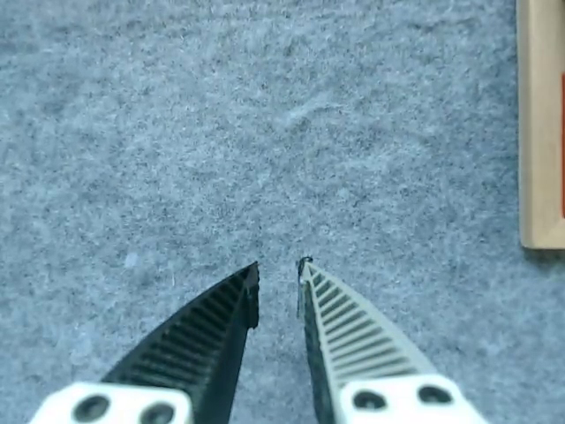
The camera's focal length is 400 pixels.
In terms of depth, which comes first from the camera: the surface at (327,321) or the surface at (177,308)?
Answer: surface at (327,321)
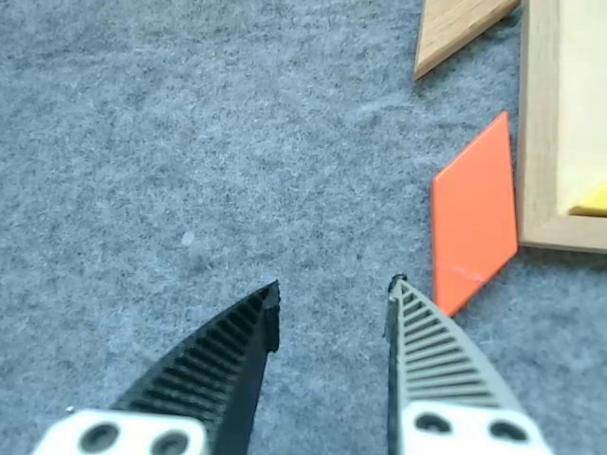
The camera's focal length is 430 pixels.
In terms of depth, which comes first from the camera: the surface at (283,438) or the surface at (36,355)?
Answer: surface at (283,438)
